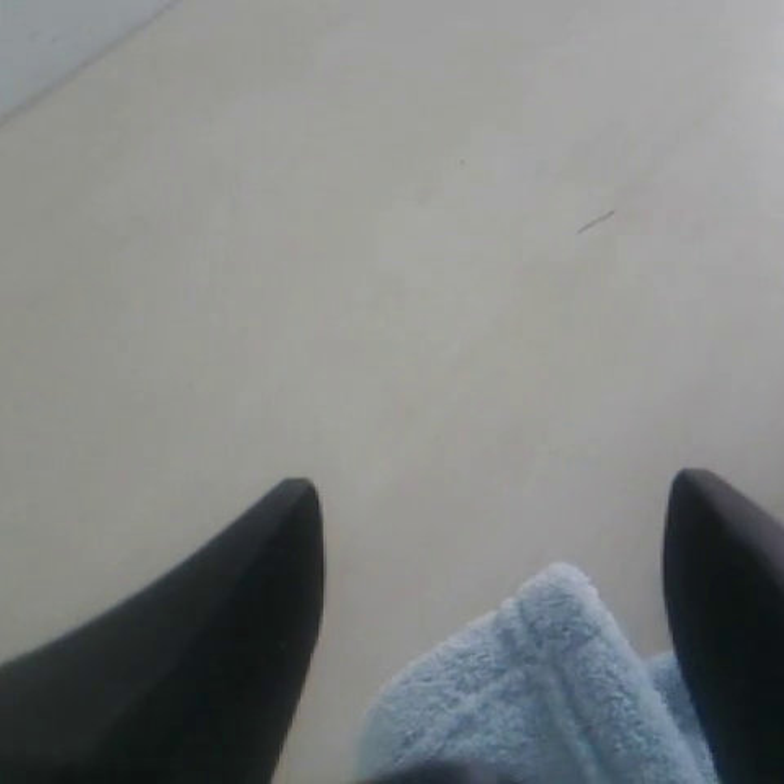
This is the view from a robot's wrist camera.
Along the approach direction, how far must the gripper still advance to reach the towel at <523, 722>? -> 0.058 m
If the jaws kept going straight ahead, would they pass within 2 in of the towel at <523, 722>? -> nope
